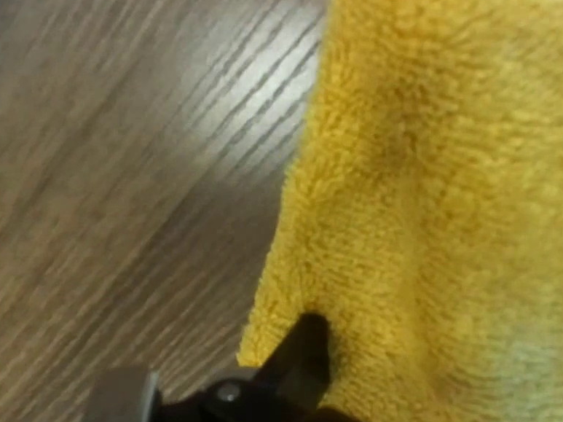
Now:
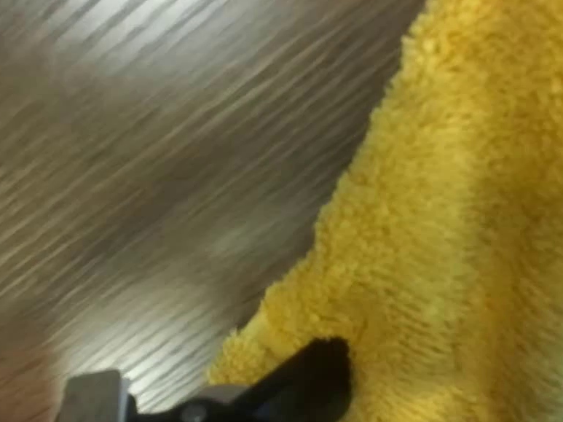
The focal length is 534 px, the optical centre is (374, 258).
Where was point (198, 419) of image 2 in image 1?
on the gripper
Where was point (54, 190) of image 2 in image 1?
out of view
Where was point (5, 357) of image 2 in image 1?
out of view
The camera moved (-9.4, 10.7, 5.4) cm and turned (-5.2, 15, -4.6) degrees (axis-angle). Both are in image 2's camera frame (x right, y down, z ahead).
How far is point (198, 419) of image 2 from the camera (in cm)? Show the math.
In image 1: it moves with the camera, so can't triangulate
Depth by eye ≈ 9.8 cm
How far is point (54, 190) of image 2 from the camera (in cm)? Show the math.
In image 1: out of view, so can't triangulate
Depth by eye ≈ 13.6 cm
